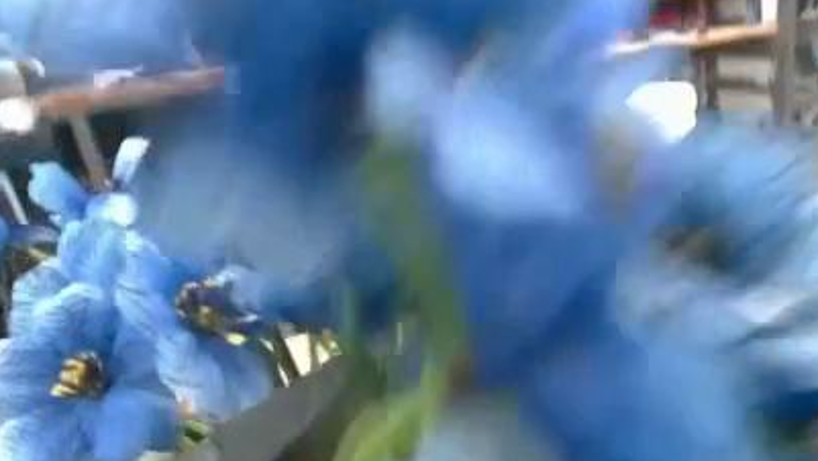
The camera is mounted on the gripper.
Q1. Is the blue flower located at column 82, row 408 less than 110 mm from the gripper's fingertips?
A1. yes

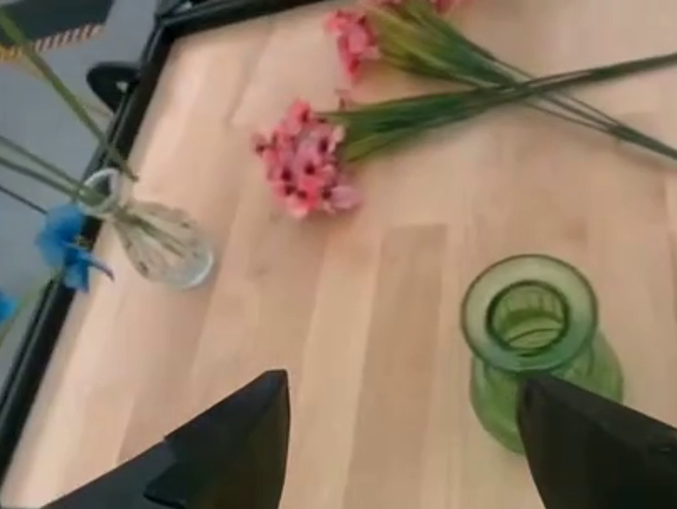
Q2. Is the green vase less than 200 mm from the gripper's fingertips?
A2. yes

